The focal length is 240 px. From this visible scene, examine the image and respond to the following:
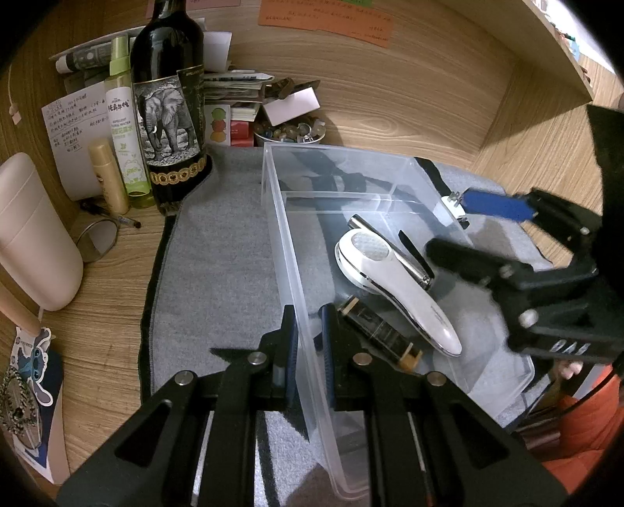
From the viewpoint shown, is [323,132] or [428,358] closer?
[428,358]

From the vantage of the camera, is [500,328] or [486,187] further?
[486,187]

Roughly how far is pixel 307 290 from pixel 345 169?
0.129 meters

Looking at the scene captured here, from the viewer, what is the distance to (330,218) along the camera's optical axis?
10.29 inches

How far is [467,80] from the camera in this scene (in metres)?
0.308

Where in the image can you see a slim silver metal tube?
(372, 230)

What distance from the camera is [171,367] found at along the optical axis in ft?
0.456

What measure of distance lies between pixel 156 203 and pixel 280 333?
22.4 centimetres

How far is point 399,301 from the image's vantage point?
0.595 ft

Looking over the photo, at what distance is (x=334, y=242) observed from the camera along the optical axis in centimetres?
24.0

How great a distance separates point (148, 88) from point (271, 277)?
7.79 inches

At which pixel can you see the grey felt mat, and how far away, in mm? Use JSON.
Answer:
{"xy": [218, 250], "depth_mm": 211}

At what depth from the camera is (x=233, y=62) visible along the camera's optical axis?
0.260 meters

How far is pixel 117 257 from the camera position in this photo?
0.194 m

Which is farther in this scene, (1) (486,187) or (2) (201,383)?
(1) (486,187)

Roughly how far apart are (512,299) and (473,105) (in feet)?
1.665

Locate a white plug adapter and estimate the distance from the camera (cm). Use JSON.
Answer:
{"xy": [454, 205], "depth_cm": 29.0}

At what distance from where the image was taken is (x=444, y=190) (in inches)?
14.38

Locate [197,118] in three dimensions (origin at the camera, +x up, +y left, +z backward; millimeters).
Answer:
(123, 105, -177)

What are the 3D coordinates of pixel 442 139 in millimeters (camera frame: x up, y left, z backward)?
(244, -282, -422)
